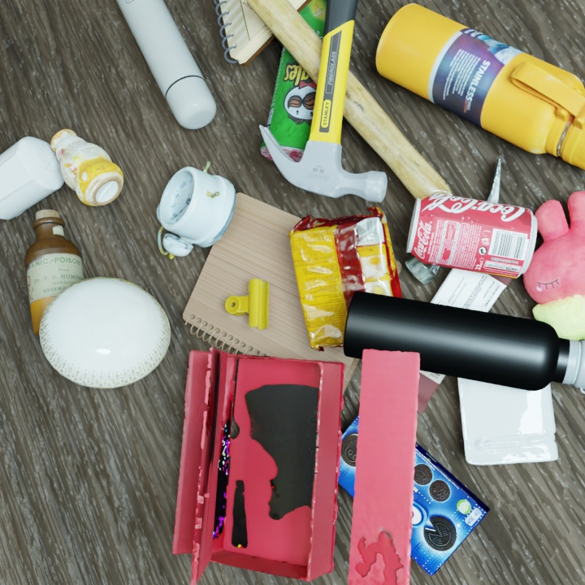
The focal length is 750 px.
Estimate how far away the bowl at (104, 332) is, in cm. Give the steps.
Edge pixels: (38, 332), (171, 332)
True span ≈ 15.3 cm
Span in pixels = 171 - 38 = 133 px
Distance from the camera = focal length × true span / span in pixels = 750 × 15.3 / 133 = 86.3 cm
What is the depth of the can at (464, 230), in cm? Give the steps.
Edge pixels: (410, 224), (535, 246)
True span ≈ 11.4 cm
Span in pixels = √((535 - 410)² + (246 - 224)²) = 127 px
Distance from the camera = focal length × true span / span in pixels = 750 × 11.4 / 127 = 67.3 cm
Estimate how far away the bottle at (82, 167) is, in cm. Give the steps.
Edge pixels: (56, 133), (114, 200)
True span ≈ 11.1 cm
Span in pixels = √((114 - 56)² + (200 - 133)²) = 89 px
Distance from the camera = focal length × true span / span in pixels = 750 × 11.1 / 89 = 93.5 cm
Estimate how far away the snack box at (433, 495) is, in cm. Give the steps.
Edge pixels: (341, 435), (460, 544)
True span ≈ 15.5 cm
Span in pixels = √((460 - 341)² + (544 - 435)²) = 161 px
Distance from the camera = focal length × true span / span in pixels = 750 × 15.5 / 161 = 72.2 cm
